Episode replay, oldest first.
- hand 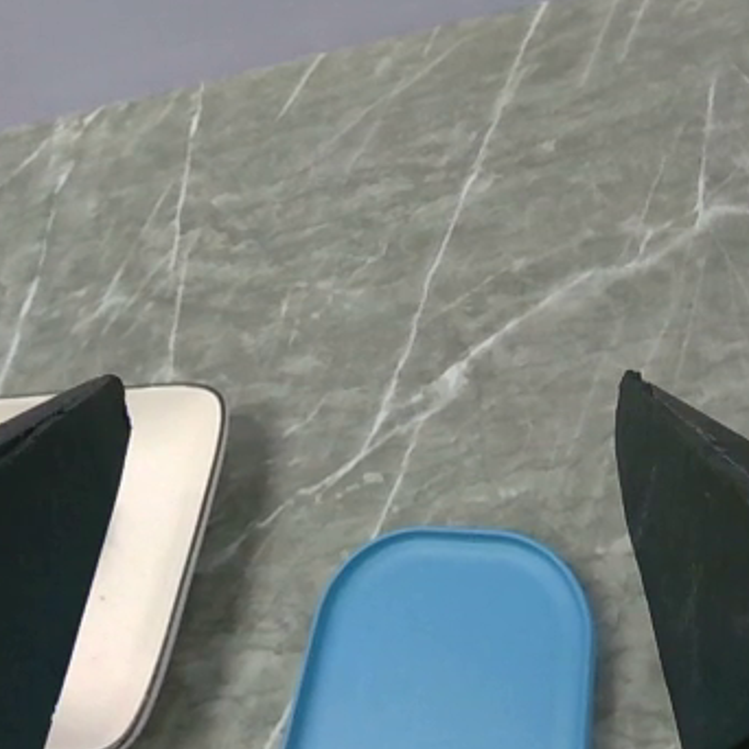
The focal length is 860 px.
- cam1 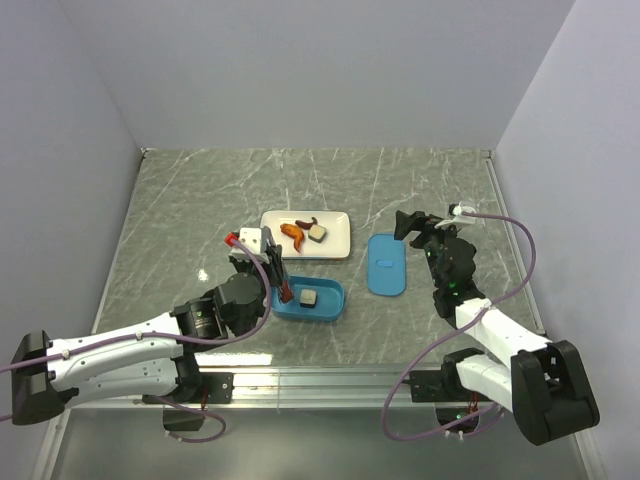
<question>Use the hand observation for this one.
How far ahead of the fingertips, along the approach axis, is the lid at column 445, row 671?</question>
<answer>0.7 cm.</answer>
